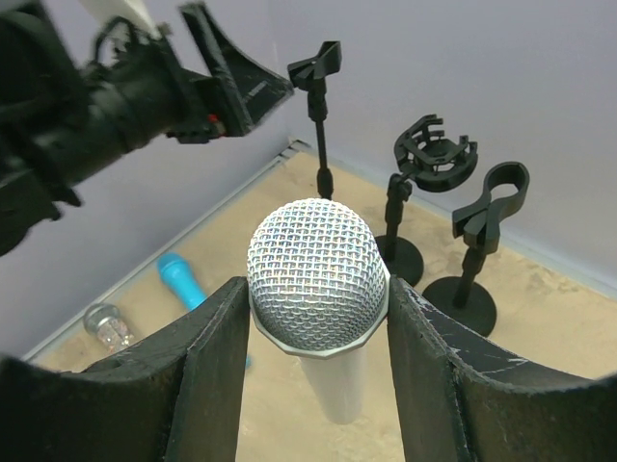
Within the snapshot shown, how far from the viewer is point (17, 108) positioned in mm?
245

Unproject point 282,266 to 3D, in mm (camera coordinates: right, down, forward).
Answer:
(-7, 10, 120)

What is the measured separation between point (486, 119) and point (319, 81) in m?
0.266

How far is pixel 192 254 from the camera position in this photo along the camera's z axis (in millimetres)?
728

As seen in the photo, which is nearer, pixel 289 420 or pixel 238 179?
pixel 289 420

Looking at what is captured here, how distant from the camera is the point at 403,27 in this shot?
59.5 cm

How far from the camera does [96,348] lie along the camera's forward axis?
62.5cm

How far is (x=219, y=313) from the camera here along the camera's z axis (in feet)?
0.343

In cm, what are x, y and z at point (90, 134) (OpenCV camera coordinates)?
(-14.5, -6.4, 28.2)

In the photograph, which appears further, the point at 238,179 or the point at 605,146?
the point at 238,179

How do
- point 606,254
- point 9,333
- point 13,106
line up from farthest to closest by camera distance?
1. point 9,333
2. point 606,254
3. point 13,106

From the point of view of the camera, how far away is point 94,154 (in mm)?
288

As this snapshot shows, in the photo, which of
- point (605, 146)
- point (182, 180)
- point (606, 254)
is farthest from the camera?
point (182, 180)

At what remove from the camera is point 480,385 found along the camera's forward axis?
2.33 inches

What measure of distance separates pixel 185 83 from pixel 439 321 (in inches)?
11.06

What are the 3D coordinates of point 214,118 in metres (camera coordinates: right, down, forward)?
(-0.074, -0.088, 0.333)

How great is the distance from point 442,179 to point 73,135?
1.270 ft

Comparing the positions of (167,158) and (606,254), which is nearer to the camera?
(606,254)

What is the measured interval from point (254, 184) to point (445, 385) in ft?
2.603

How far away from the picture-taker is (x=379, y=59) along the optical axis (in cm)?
65.6

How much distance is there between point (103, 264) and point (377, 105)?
538mm

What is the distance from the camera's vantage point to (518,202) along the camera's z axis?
0.432 meters

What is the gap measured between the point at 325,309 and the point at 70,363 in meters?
0.631
